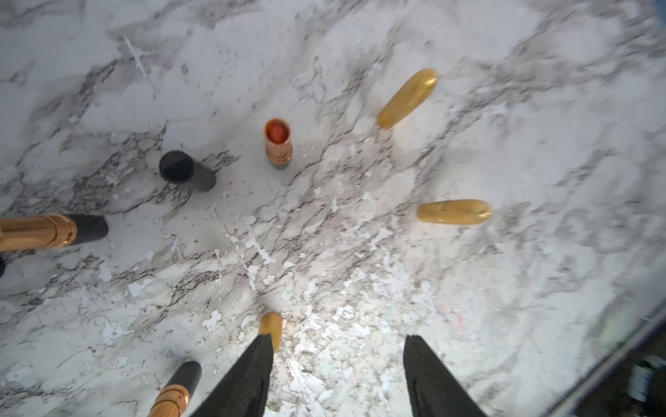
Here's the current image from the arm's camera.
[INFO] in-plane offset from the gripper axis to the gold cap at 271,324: 0.052 m left, then 0.070 m down
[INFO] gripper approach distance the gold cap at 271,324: 0.066 m
